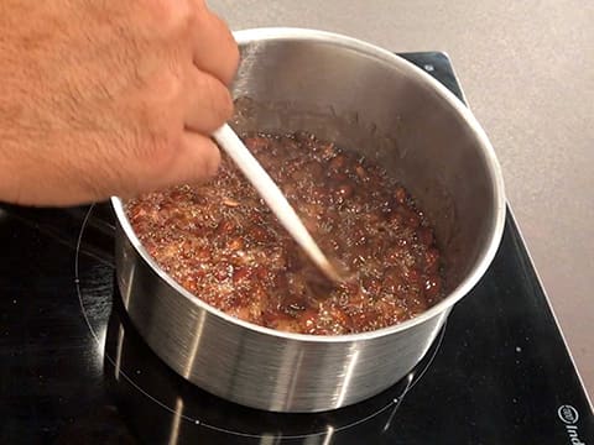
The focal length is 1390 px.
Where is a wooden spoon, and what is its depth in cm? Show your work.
Position in the image: (274, 198)
Opposite edges: (220, 127), (338, 282)
Size in the image = √((338 - 220)² + (282 - 127)²) = 195 px
Real size ≈ 9.3 cm
Depth = focal length · real size / size in the image = 1390 · 9.3 / 195 = 66.3 cm
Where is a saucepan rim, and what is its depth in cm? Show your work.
Position in the image: (457, 109)
Opposite edges: (160, 276), (486, 139)
Size in the image = √((486 - 160)² + (276 - 139)²) = 354 px
Real size ≈ 18.2 cm
Depth = focal length · real size / size in the image = 1390 · 18.2 / 354 = 71.5 cm
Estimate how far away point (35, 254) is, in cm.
71.1
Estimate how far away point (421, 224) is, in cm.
77.2
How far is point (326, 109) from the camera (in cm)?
78.9
